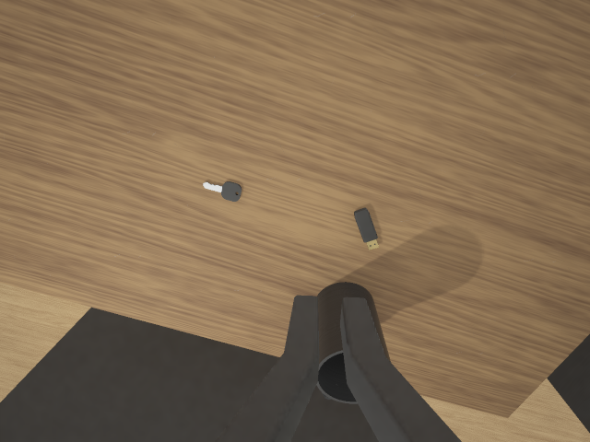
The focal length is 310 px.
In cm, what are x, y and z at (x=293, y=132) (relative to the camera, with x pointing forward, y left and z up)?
(31.8, 0.1, 9.1)

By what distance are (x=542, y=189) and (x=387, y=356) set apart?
0.788ft

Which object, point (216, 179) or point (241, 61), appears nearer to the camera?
point (241, 61)

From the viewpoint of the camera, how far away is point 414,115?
12.05 inches

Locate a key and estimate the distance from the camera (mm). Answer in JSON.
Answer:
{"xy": [226, 190], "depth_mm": 344}

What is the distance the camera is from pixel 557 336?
41.2 cm

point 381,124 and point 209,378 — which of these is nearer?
point 381,124

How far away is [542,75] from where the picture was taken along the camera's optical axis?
286mm

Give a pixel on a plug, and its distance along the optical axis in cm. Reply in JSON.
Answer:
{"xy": [366, 227], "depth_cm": 35.1}

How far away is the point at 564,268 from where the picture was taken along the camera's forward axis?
369 mm

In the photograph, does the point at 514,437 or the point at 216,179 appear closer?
the point at 216,179

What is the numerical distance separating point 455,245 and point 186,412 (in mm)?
586

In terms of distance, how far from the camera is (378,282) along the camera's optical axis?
1.278 ft

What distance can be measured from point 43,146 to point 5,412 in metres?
0.494

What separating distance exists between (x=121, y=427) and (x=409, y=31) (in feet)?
2.403

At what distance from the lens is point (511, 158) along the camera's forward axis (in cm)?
31.9

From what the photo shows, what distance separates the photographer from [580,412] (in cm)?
54.8

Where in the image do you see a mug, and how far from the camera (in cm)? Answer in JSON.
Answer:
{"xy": [332, 339], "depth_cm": 31.5}

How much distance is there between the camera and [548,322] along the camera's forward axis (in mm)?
403

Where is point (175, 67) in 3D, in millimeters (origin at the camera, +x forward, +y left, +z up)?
(298, 114, 146)
